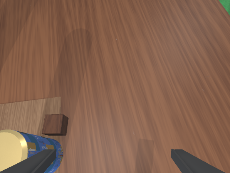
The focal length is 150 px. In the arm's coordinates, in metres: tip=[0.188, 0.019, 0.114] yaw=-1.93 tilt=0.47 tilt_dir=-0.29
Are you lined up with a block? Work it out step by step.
Block: at (55, 125)
Going straight down, the gripper lands at: (119, 154)
Gap right in the picture ≈ -0.119 m
Gap up in the picture ≈ 0.049 m
Picture right, in the arm's axes = (cos(yaw), sin(yaw)) = (cos(-1.93), sin(-1.93)) = (-0.352, -0.936)
Picture up, in the arm's axes = (-sin(yaw), cos(yaw)) = (0.936, -0.352)
Move = gap right × picture right + gap up × picture up = -0.119 × (-0.352, -0.936) + 0.049 × (0.936, -0.352) = (0.088, 0.094) m
New position = tip + move = (0.188, 0.019) + (0.088, 0.094) = (0.276, 0.113) m
Distance to move = √(0.088² + 0.094²) = 0.129 m
Lined up (within 0.02 m)? 0.129 ≥ 0.02, so no
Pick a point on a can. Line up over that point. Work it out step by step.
Can: at (10, 153)
Going straight down, the gripper lands at: (119, 154)
Gap right in the picture ≈ -0.125 m
Gap up in the picture ≈ 0.001 m
Picture right, in the arm's axes = (cos(yaw), sin(yaw)) = (cos(-1.93), sin(-1.93)) = (-0.352, -0.936)
Picture up, in the arm's axes = (-sin(yaw), cos(yaw)) = (0.936, -0.352)
Move = gap right × picture right + gap up × picture up = -0.125 × (-0.352, -0.936) + 0.001 × (0.936, -0.352) = (0.045, 0.117) m
New position = tip + move = (0.188, 0.019) + (0.045, 0.117) = (0.233, 0.136) m
Distance to move = √(0.045² + 0.117²) = 0.125 m
Lined up to begin with (within 0.02 m)? 0.125 ≥ 0.02, so no
